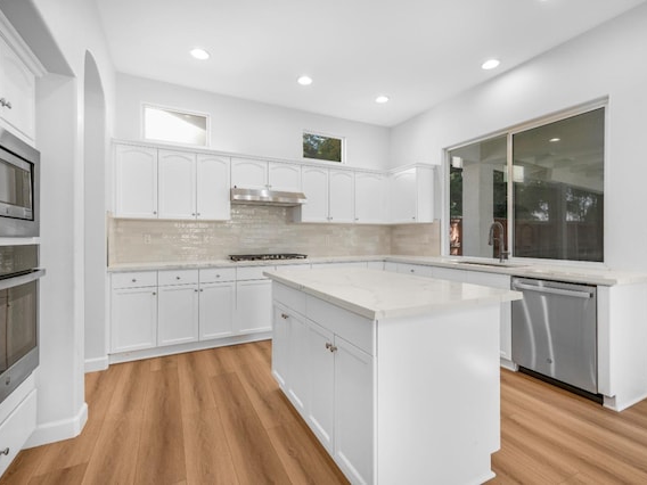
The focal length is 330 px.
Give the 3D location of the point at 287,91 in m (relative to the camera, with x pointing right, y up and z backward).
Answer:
(-0.45, 1.89, -4.14)

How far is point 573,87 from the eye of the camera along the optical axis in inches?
119

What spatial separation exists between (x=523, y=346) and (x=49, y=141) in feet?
12.3

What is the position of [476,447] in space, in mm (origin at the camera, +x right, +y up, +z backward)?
(730, -981, -1577)

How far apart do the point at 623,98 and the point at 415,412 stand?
3087mm

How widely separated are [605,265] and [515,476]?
2128 millimetres

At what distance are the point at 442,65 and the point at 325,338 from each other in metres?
3.24

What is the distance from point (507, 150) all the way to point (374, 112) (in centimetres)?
194

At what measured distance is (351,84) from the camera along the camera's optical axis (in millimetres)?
3977

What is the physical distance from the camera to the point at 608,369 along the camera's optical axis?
2.28m

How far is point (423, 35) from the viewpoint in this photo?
9.85 ft

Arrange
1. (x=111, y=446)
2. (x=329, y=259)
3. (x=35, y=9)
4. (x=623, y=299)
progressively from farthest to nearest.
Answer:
(x=329, y=259) → (x=623, y=299) → (x=111, y=446) → (x=35, y=9)

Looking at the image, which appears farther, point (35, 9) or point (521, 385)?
point (521, 385)

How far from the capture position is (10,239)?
1575mm

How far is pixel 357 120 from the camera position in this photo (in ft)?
17.0

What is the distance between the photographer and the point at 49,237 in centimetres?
194

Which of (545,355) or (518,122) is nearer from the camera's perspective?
(545,355)

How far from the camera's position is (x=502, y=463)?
5.64 ft

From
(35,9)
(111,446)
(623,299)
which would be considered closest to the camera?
(35,9)

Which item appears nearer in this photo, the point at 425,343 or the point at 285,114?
the point at 425,343

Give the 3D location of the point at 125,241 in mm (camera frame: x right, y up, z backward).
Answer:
(-2194, 7, -3661)

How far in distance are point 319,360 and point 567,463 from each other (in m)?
1.40

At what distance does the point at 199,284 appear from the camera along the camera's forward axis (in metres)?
3.49
